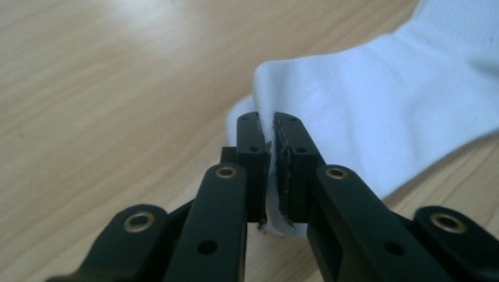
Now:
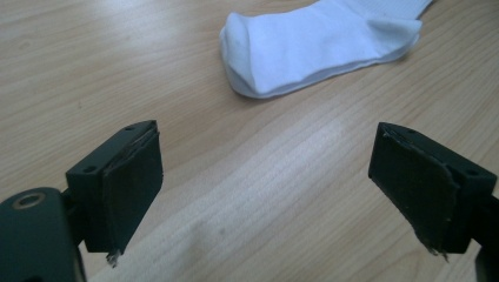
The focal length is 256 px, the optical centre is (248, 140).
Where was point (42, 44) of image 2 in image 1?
out of view
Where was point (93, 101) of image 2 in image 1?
[35, 126]
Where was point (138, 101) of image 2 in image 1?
[80, 121]
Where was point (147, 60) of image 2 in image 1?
[92, 72]
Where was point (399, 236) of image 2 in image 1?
hidden
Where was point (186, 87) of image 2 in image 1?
[131, 99]
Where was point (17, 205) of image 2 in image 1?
on the gripper
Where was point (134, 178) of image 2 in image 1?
on the gripper
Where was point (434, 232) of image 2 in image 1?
on the gripper
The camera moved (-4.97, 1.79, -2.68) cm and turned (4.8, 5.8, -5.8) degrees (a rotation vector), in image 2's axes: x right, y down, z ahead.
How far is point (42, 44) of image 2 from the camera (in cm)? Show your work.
In image 1: out of view, so can't triangulate
Depth by eye: about 21.6 cm
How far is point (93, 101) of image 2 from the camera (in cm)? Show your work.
In image 1: (35, 126)
Lens distortion: small
With the camera's turn undone = (35, 126) rotated by (-4.8, -5.8, 5.8) degrees = (-10, 122)
Disparity in x = -10 - 93 = -103 px
Pixels from centre = -10 - 248 = -258 px
Depth = (focal length * move right - pixels from centre * move ahead) / disparity = (256 * (-4.97) - (-258) * (-2.68)) / (-103) = (-1272.32 - 691.44) / (-103) = -1963.76 / (-103) = 19.1 cm
